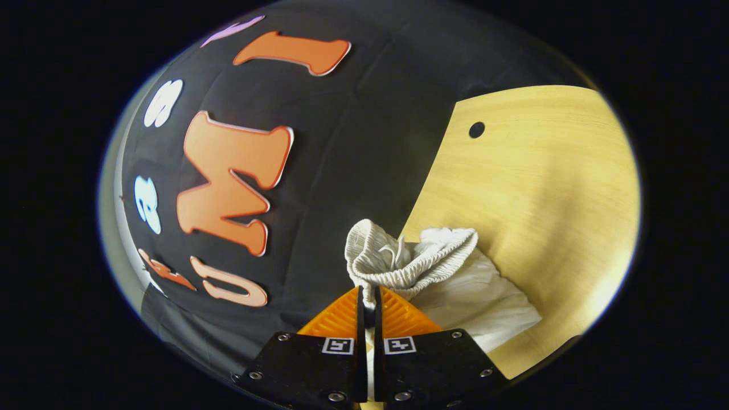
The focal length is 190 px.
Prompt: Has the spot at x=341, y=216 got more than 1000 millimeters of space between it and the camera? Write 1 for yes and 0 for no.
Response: 0

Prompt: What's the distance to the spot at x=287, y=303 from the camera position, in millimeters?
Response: about 589 millimeters

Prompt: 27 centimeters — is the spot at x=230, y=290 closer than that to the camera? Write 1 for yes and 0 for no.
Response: 0

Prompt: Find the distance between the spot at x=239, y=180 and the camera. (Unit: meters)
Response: about 0.365 meters

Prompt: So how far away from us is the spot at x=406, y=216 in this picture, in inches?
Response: about 22.2 inches

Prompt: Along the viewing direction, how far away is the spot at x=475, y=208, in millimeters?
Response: about 310 millimeters

